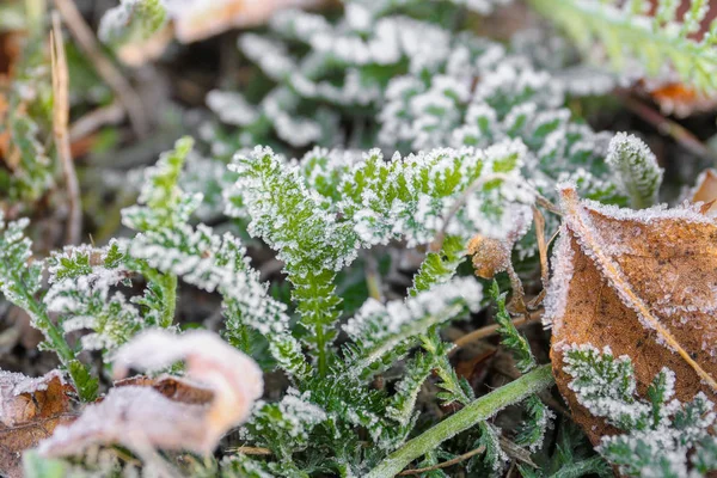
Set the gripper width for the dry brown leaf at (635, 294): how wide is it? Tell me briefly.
Probably around 3.8 cm.
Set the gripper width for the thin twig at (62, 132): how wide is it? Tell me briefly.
Probably around 0.3 cm.
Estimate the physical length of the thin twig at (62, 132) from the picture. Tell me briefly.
Around 5.4 cm, longest side.
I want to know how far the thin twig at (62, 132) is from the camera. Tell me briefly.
Maybe 23.1 cm.
